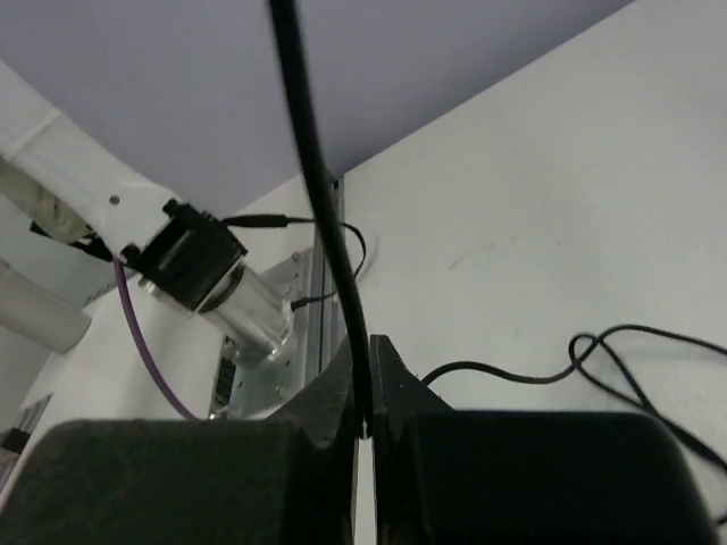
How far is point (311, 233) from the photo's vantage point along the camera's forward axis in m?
0.54

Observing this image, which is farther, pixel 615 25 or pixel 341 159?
pixel 341 159

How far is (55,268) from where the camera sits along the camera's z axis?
2.861ft

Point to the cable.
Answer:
(319, 193)

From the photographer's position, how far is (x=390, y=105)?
1.988 feet

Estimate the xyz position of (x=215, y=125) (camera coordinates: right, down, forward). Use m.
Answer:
(-0.217, -0.212, 0.627)

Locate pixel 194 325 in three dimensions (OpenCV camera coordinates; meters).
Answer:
(-0.224, 0.064, 0.573)

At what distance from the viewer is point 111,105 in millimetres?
605

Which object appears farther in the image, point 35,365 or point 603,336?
point 35,365

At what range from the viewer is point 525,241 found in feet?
1.20

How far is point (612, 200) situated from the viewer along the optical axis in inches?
13.55

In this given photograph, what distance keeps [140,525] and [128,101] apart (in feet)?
2.29

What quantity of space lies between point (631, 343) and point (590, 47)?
379 mm

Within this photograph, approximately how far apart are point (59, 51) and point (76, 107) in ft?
0.24

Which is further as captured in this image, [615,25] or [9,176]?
[615,25]

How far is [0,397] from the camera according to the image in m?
0.75

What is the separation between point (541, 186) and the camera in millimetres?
396

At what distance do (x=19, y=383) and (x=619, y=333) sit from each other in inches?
36.91
